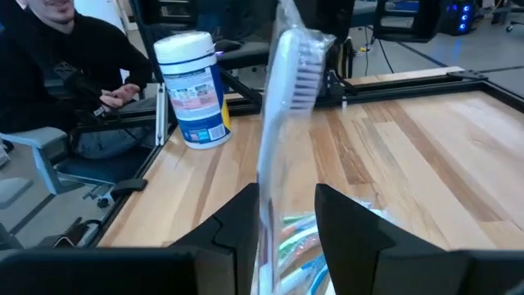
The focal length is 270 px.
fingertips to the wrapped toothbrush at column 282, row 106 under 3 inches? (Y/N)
Y
